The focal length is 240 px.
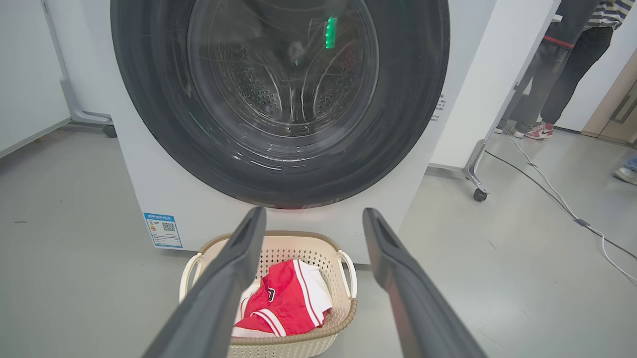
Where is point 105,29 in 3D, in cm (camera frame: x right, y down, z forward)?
(-31.5, -23.7, 33.7)

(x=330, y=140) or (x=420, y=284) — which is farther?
(x=330, y=140)

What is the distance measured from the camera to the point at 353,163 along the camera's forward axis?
430mm

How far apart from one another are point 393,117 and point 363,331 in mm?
432

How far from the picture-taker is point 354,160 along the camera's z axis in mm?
429

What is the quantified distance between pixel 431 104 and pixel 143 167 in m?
0.527

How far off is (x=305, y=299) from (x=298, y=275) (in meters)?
0.051

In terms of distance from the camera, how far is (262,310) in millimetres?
413

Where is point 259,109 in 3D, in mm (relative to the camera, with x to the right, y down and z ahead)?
(-109, -146, 439)

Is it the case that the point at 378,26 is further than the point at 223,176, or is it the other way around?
the point at 223,176

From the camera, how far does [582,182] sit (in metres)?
1.358

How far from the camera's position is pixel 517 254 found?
78.2 cm

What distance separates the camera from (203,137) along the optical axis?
0.410m

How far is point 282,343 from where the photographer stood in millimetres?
350

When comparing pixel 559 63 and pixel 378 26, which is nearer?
pixel 378 26

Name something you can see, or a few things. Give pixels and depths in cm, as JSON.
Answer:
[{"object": "basket", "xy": [344, 308], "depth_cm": 41.7}, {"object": "white wheeled partition", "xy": [497, 85], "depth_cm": 92.7}, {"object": "door", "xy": [279, 99], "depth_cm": 43.9}]

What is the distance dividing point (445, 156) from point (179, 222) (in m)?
1.081

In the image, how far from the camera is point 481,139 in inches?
41.33
